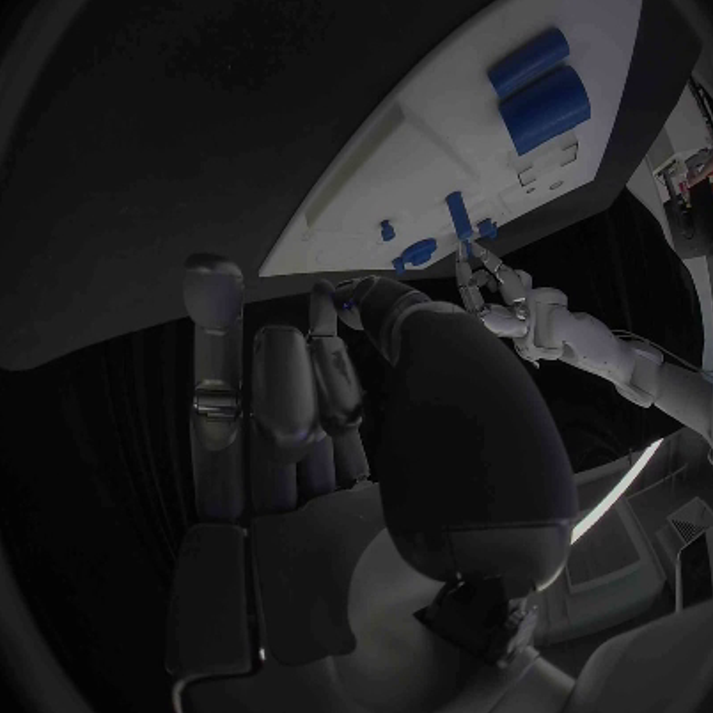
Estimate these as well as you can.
What's the range from the camera to the point at (288, 282)? In centimetres, please. Tell me briefly.
Answer: 33.0 cm.
Please compute the straight-line distance between the point at (288, 282) and the point at (238, 213). In centimetres, please. Tell me briefly.
Answer: My estimate is 17.4 cm.
Give me the range from the camera to the point at (275, 162). In centimetres, please. Tell me briefly.
Answer: Somewhere near 12.7 cm.
What's the camera depth reading for the point at (492, 219)? In centimetres, please. Tell me briefly.
Answer: 31.2 cm, roughly.
Can you estimate how far the point at (169, 479) is from the point at (492, 219)? In centimetres, please. Tell me briefly.
Answer: 128.1 cm
